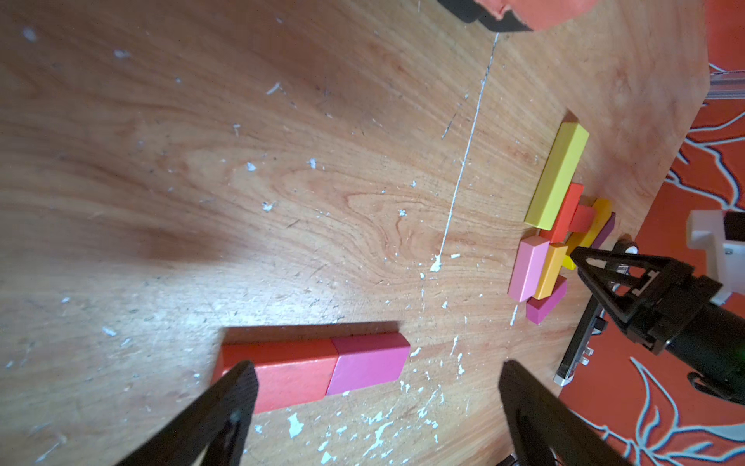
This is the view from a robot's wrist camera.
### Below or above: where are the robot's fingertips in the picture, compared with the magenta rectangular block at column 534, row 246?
below

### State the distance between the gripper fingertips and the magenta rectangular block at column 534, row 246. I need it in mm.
approx. 215 mm

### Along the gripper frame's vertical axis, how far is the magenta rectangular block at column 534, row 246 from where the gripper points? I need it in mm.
41 mm down

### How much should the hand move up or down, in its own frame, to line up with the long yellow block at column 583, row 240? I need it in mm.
67 mm down

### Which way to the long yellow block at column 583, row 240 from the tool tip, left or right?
right

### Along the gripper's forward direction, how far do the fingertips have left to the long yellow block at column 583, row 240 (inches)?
approx. 8.2 in

